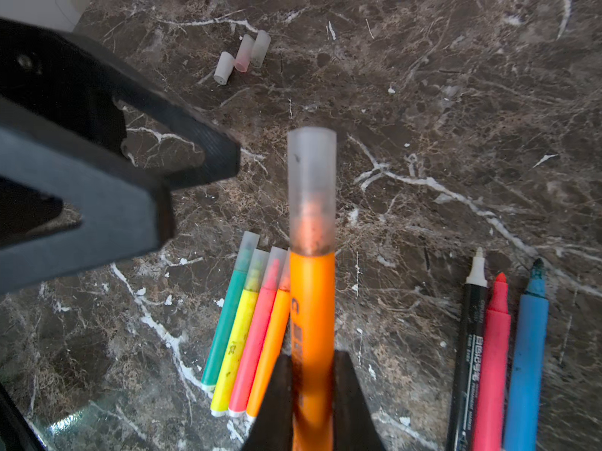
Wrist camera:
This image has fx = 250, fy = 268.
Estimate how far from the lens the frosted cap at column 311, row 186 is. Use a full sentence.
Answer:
Relative to the camera, the frosted cap at column 311, row 186 sits at a depth of 7.5 centimeters.
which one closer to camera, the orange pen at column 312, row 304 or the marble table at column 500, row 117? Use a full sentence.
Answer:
Of the orange pen at column 312, row 304 and the marble table at column 500, row 117, the one in front from the camera's view is the orange pen.
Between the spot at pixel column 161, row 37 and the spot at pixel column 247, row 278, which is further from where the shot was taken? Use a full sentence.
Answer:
Of the spot at pixel column 247, row 278 and the spot at pixel column 161, row 37, the one sitting further away is the spot at pixel column 161, row 37.
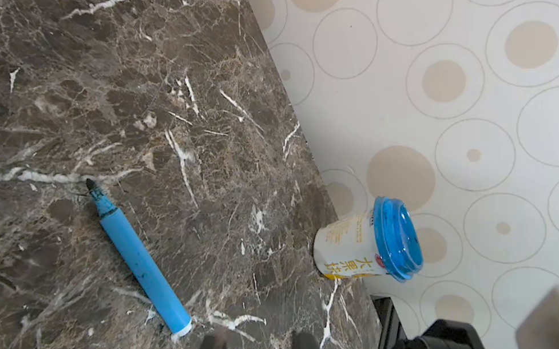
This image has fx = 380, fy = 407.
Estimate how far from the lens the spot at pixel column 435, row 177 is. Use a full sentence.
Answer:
Relative to the camera, the spot at pixel column 435, row 177 sits at a depth of 62.1 centimeters.
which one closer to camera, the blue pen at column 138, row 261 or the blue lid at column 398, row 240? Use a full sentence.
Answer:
Of the blue pen at column 138, row 261 and the blue lid at column 398, row 240, the one in front from the camera's view is the blue pen.
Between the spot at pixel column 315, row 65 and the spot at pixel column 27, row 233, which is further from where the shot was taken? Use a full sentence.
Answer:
Of the spot at pixel column 27, row 233 and the spot at pixel column 315, row 65, the one sitting further away is the spot at pixel column 315, row 65.
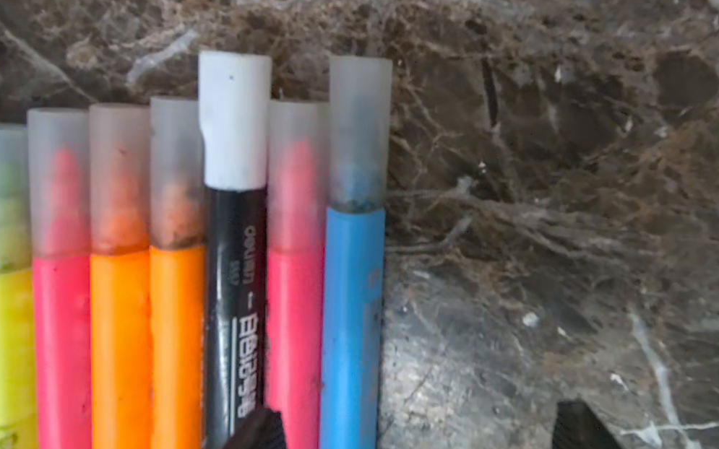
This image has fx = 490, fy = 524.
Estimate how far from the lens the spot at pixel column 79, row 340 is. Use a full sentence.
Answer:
Relative to the camera, the spot at pixel column 79, row 340 sits at a depth of 14.8 centimeters.
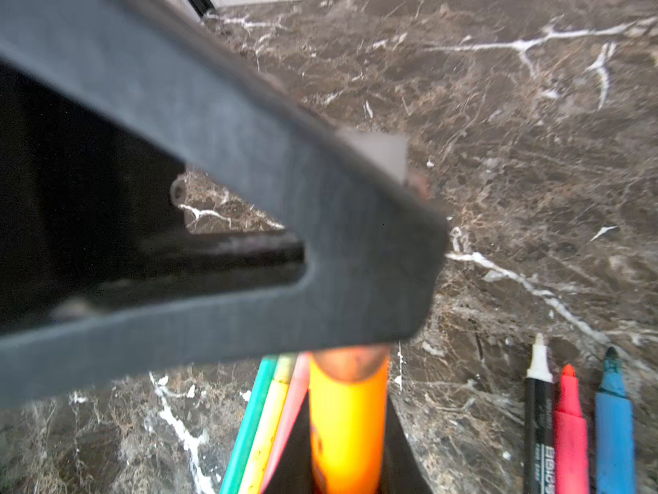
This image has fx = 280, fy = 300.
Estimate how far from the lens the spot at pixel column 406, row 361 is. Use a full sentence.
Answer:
Relative to the camera, the spot at pixel column 406, row 361 sits at a depth of 20.2 centimeters.
